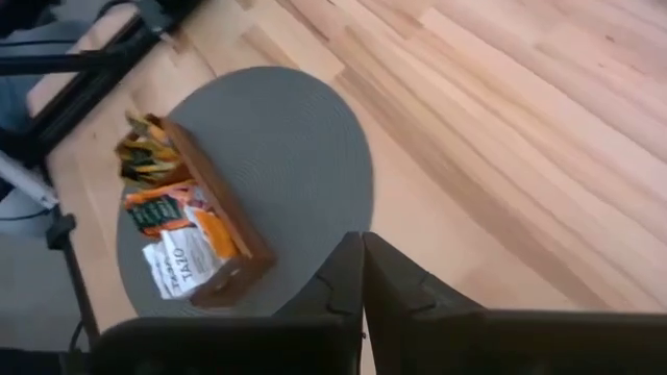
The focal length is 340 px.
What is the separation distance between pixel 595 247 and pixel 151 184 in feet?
1.499

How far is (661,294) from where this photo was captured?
0.254 m

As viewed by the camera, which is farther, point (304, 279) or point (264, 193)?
point (264, 193)

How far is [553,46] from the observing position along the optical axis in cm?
33.2

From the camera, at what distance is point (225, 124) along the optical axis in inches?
18.01

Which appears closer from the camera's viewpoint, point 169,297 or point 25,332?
point 169,297

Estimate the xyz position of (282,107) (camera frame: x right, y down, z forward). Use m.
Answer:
(-0.060, -0.104, 0.430)

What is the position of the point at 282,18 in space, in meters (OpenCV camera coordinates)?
(-0.067, -0.243, 0.475)

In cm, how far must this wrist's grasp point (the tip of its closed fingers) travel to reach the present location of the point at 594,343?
7.6

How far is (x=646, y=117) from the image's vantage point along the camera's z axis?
288 millimetres

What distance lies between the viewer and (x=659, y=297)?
254mm

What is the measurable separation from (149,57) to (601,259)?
0.660 metres

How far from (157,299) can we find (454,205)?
36.9 cm

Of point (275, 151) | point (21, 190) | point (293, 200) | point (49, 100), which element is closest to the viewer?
point (293, 200)

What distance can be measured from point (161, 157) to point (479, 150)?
364 mm

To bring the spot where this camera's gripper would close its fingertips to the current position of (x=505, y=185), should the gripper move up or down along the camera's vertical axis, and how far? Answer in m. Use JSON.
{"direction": "up", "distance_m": 0.022}

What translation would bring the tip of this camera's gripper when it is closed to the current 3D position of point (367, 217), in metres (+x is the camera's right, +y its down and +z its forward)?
(0.028, 0.010, 0.242)

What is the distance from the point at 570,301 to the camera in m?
0.272

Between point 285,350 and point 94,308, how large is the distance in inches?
21.45

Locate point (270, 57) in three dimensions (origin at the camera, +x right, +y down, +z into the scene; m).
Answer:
(-0.082, -0.182, 0.463)

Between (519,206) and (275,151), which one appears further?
(275,151)

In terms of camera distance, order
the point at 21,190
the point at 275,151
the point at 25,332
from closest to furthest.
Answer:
the point at 275,151 < the point at 25,332 < the point at 21,190

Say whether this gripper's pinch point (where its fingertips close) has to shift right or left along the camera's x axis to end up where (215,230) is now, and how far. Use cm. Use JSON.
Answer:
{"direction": "left", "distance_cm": 12.5}

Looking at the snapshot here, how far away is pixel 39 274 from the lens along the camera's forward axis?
1.679 feet

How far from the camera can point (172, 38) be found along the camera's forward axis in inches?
21.77

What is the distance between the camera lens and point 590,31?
32.3 cm

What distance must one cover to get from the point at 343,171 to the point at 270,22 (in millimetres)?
265
